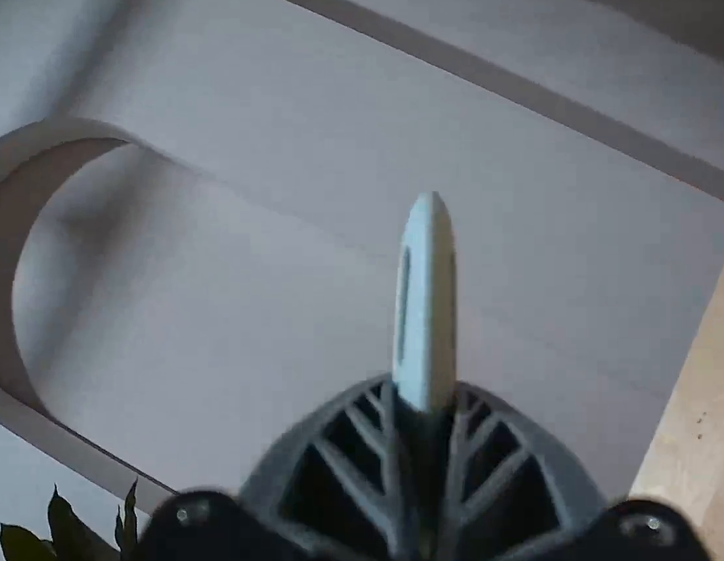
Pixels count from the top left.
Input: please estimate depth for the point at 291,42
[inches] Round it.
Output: ~64in.
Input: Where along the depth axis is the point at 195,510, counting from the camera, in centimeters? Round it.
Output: ~8cm.
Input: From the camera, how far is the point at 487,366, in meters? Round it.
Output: ~1.69m.
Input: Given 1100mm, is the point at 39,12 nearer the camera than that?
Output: No.
